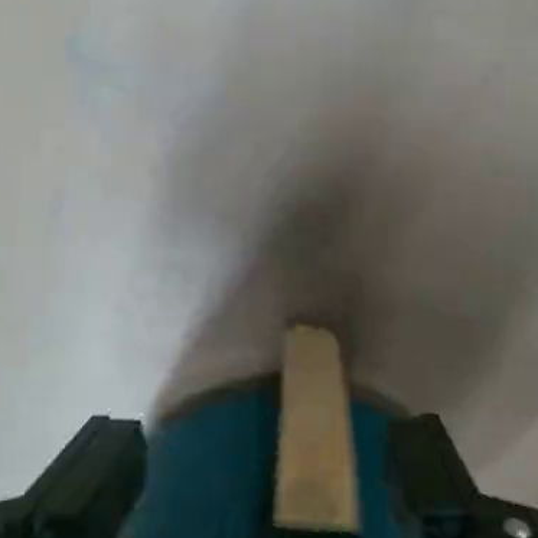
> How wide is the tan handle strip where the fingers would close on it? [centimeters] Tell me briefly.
Best guess: 3.5 cm.
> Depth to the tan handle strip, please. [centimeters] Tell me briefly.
Depth: 26.8 cm.
